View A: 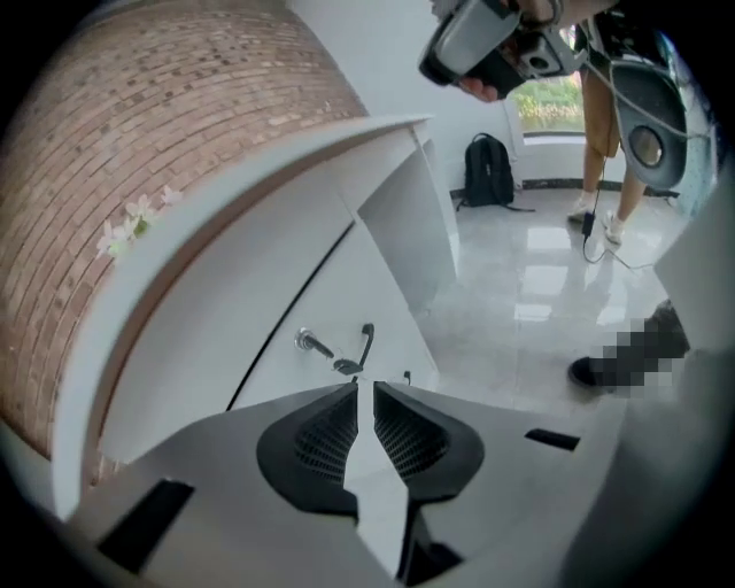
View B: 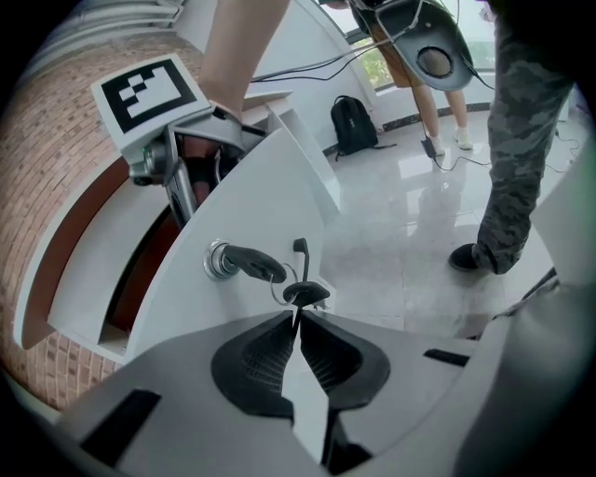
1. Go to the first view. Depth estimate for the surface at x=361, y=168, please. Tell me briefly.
The camera is 23.9 cm from the surface at x=361, y=168.
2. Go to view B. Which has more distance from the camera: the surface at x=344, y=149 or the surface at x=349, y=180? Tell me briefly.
The surface at x=344, y=149 is further away.
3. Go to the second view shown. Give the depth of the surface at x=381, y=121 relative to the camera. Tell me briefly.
Estimated at 107.4 cm.
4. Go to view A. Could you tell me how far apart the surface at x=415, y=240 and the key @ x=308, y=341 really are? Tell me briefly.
About 77.0 cm, straight-line.
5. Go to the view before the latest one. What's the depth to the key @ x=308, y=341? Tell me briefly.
Maybe 15.3 cm.
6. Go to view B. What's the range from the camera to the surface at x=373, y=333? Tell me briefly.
The camera is 6.2 cm from the surface at x=373, y=333.
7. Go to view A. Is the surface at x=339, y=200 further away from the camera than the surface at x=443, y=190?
no
